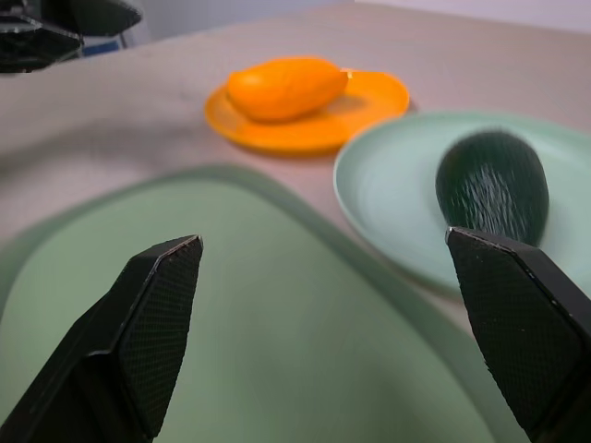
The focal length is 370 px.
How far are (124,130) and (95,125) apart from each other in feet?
0.137

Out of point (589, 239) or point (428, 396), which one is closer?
point (428, 396)

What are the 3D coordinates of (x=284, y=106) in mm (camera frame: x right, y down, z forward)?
(-5, -104, 330)

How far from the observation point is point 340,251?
0.211 metres

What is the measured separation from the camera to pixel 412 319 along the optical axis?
172 millimetres

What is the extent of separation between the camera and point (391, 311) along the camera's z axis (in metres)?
0.177

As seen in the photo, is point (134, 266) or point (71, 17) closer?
point (134, 266)

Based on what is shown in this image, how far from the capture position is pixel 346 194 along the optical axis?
0.237 m

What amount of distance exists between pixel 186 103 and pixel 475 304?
15.41 inches

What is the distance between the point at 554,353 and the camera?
62 millimetres

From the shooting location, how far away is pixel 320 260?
0.207m

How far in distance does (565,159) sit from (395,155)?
11.7 centimetres

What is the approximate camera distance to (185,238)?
9.3cm

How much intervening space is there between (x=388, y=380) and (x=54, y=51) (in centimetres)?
26.9

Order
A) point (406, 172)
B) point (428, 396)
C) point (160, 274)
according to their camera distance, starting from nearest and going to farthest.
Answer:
point (160, 274)
point (428, 396)
point (406, 172)

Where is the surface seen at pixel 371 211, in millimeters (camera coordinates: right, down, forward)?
(51, -6, 230)

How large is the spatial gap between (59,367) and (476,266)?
87 millimetres

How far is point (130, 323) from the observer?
61 mm

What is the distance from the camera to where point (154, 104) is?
418 millimetres

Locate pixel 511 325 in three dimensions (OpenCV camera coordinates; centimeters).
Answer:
(4.5, 2.1, 7.3)

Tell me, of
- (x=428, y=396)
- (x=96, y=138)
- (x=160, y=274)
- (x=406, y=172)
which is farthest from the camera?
(x=96, y=138)

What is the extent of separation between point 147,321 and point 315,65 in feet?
1.028

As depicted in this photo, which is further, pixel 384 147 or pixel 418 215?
pixel 384 147
